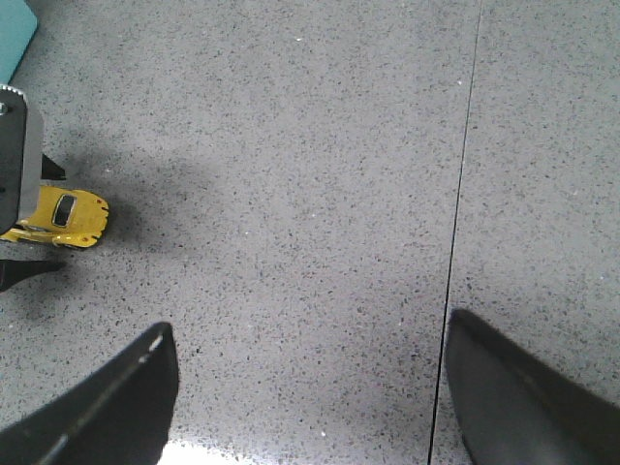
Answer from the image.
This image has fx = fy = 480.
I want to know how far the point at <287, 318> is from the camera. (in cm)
The point at <287, 318> sits about 34.0cm away.
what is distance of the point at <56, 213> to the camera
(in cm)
Somewhere near 36.4cm.
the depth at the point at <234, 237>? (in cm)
37.1cm from the camera.
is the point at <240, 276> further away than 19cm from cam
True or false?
true
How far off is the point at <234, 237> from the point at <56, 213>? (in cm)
Somewhere around 13.5cm.
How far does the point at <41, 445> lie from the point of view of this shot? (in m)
It's about 0.067m away.
